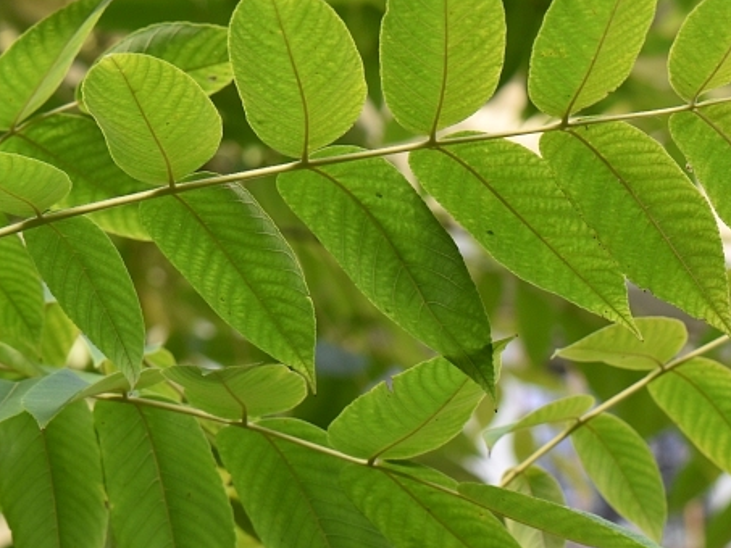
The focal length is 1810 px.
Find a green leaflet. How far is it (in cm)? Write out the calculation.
Location: (394, 257)
Endpoints: (317, 157), (494, 395)
Size in the image = sqrt((494 - 317)**2 + (395 - 157)**2) = 297 px
True size ~ 9.9 cm
Distance = focal length * true size / size in the image = 1810 * 9.9 / 297 = 60.3 cm
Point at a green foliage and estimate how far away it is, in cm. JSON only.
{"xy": [441, 44], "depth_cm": 58.7}
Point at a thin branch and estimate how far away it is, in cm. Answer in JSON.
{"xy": [675, 365], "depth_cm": 72.4}
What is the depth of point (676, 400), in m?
0.733
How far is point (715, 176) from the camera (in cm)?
61.0
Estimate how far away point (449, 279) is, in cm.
59.7
